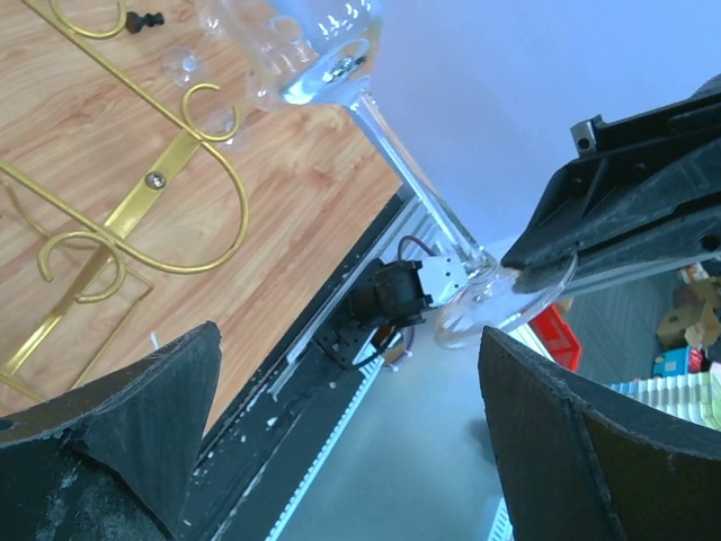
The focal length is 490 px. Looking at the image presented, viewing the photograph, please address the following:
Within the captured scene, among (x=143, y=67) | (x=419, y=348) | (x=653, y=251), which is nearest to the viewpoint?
(x=653, y=251)

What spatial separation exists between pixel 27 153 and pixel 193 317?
250 millimetres

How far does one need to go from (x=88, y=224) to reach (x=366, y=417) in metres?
0.439

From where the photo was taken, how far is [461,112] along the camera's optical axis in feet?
2.699

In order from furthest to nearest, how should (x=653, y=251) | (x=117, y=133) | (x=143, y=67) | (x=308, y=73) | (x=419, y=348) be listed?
(x=419, y=348) > (x=143, y=67) > (x=117, y=133) > (x=653, y=251) > (x=308, y=73)

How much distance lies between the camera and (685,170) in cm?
20.1

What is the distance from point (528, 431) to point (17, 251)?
539 millimetres

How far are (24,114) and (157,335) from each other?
0.927 feet

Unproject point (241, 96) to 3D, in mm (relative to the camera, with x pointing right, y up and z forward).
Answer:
(-181, 264, 737)

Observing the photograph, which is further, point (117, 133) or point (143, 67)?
point (143, 67)

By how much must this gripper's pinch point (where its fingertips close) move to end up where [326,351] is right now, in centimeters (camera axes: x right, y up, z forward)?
(-4.4, -9.5, 53.9)

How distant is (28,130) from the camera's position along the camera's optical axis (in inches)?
20.59

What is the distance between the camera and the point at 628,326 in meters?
3.286

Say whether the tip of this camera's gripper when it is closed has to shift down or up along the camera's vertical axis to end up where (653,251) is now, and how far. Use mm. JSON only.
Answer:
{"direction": "up", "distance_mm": 27}

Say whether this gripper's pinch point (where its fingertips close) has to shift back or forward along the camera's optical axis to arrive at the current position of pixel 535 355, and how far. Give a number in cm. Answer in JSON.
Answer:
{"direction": "back", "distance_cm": 3.4}

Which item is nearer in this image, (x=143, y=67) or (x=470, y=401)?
(x=143, y=67)

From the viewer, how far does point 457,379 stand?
85.8cm

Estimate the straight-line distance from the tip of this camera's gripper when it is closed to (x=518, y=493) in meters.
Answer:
0.064

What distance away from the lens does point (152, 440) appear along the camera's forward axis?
0.315 ft

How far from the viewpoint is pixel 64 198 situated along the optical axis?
1.723 feet

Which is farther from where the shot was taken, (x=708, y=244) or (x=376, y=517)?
(x=376, y=517)

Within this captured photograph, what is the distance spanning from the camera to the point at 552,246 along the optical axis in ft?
0.693

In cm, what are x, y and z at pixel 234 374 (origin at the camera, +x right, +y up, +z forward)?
(-15.4, -12.8, 59.3)

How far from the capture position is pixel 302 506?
0.595 metres

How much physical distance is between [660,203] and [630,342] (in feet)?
11.410

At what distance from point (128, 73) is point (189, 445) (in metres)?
0.639

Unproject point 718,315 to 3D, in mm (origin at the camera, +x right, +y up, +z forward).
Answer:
(2575, -321, 3516)
